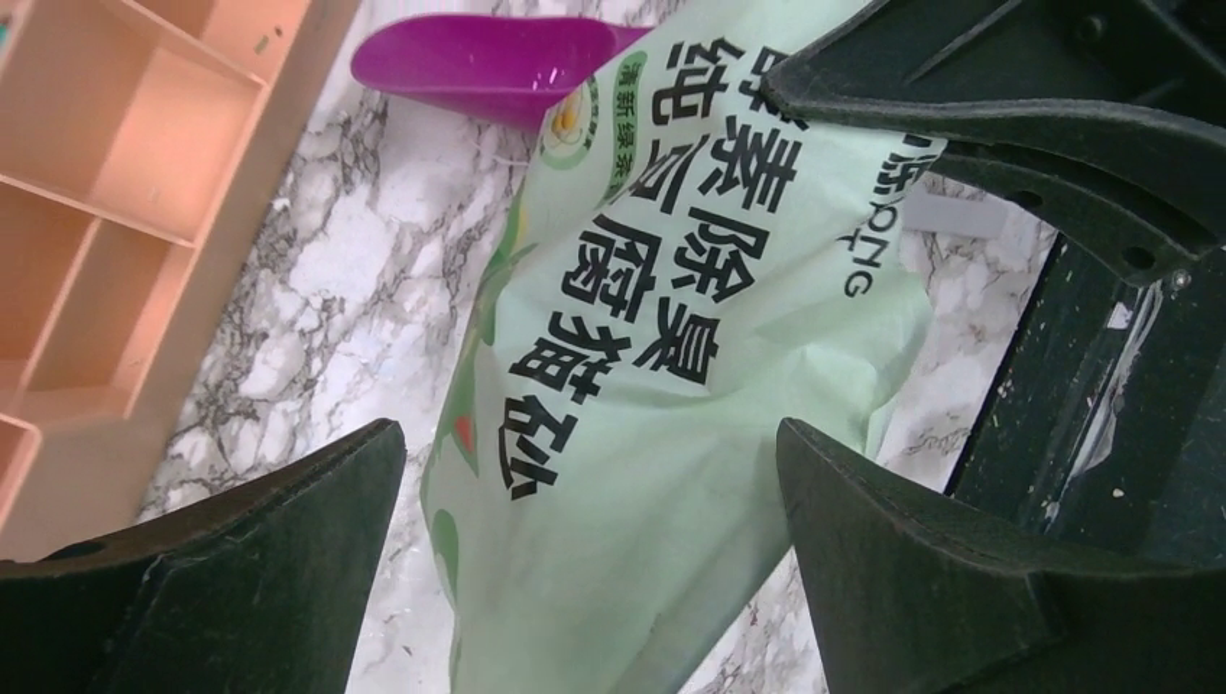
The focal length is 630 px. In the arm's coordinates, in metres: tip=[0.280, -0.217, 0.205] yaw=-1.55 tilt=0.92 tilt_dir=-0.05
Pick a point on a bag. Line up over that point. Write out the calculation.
Bag: pixel (700, 310)
Where the gripper would land: (585, 428)
Error right in the picture ≈ 0.031 m
Error up in the picture ≈ 0.031 m
Picture right, in the arm's axes = (cos(yaw), sin(yaw)) = (cos(-1.55), sin(-1.55)) = (0.021, -1.000)
Picture up, in the arm's axes = (-sin(yaw), cos(yaw)) = (1.000, 0.021)
Move = error right * picture right + error up * picture up = 0.031 * (0.021, -1.000) + 0.031 * (1.000, 0.021) = (0.032, -0.030) m
Goal = tip + move = (0.280, -0.217) + (0.032, -0.030) = (0.312, -0.247) m
Distance to move = sqrt(0.032^2 + (-0.030)^2) = 0.044 m
Lined up to begin with (within 0.02 m)? 0.044 >= 0.02, so no
